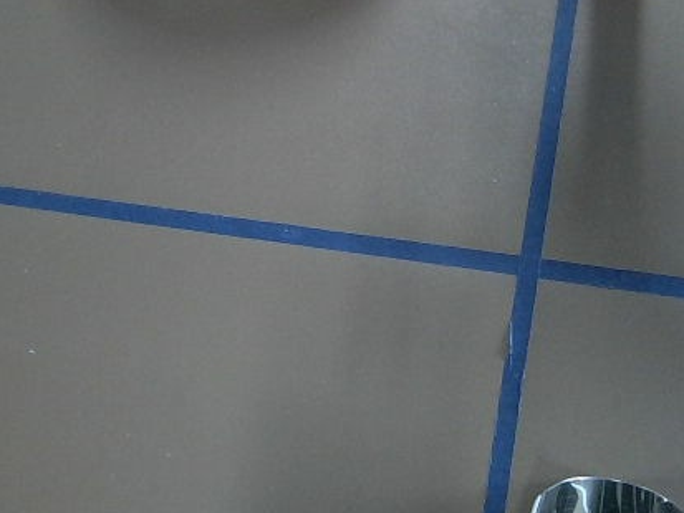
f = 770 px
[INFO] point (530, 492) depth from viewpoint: 0.34m
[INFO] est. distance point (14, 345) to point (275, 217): 0.15m
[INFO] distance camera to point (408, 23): 0.42m
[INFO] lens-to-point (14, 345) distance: 0.41m
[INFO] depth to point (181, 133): 0.42m
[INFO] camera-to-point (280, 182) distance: 0.40m
